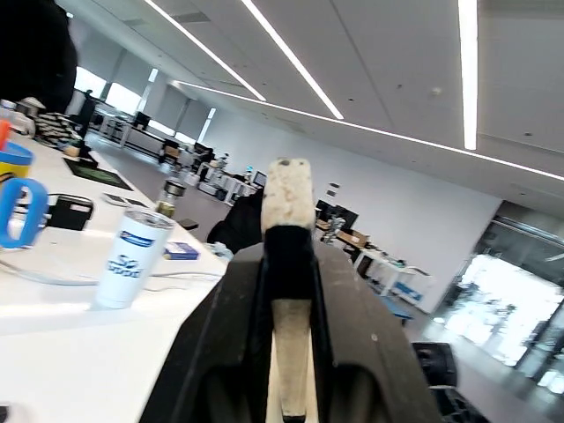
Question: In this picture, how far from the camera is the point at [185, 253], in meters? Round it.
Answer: 0.79 m.

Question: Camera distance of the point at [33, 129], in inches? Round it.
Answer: 46 in.

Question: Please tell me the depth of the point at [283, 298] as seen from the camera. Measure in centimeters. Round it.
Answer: 7 cm.

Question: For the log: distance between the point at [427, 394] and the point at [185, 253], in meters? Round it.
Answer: 0.81 m.

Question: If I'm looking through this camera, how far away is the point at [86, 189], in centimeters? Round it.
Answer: 95 cm.

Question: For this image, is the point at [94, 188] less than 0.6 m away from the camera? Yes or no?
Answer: No.

